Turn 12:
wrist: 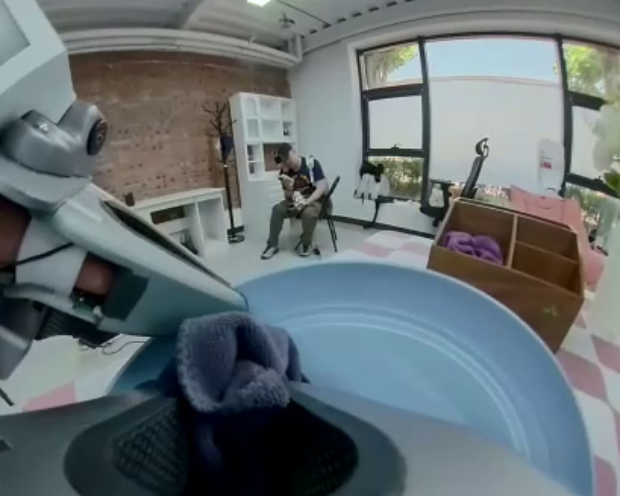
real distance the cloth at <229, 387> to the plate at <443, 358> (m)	0.11
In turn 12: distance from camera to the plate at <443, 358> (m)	0.11
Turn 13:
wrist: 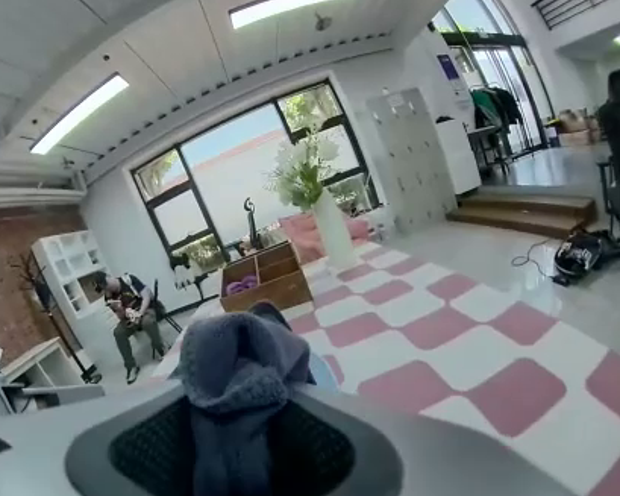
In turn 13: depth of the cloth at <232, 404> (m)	0.07
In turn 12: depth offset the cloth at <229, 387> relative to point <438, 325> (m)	-0.05
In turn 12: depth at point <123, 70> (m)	1.66
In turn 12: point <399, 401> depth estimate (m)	0.11
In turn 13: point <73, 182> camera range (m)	2.35
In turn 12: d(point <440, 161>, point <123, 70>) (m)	3.89
